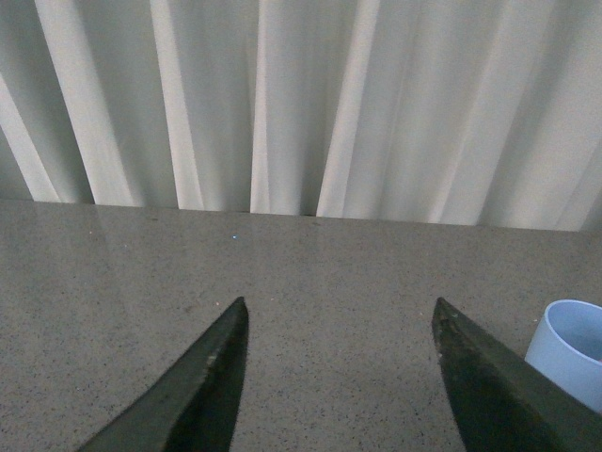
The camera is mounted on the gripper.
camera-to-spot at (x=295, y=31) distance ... 50.0 cm.
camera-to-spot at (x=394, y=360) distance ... 41.2 cm.
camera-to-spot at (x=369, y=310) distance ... 47.8 cm.
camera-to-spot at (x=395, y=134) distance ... 59.7 cm.
